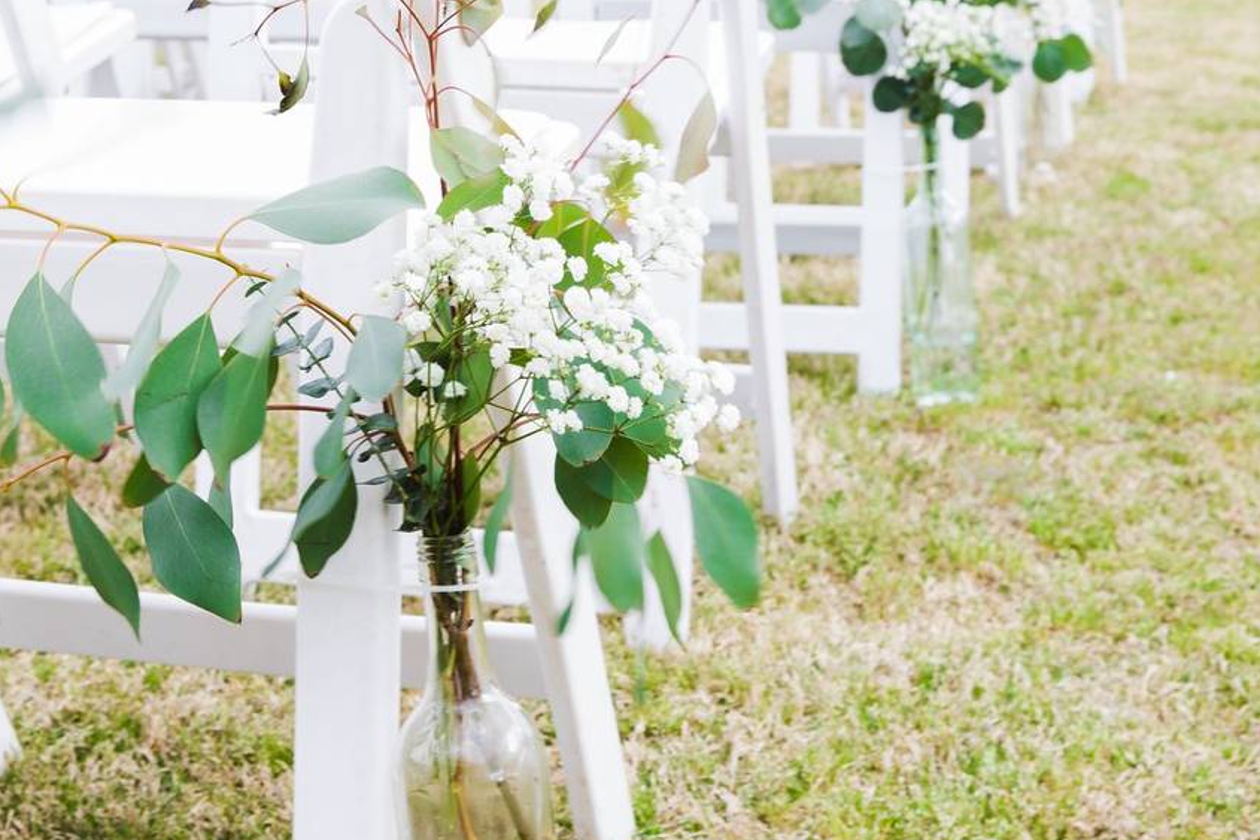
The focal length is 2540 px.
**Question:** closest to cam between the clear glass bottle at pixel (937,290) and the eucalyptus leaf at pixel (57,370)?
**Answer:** The eucalyptus leaf

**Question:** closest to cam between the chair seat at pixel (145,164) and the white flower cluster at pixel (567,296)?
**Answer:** The white flower cluster

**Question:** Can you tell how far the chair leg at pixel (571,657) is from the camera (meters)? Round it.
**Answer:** 1.59 meters

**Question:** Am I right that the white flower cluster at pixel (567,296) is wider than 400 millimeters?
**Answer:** No

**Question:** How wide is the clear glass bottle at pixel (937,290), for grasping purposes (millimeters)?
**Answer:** 72 millimeters

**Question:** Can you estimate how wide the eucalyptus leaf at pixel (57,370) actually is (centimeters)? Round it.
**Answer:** 4 centimeters

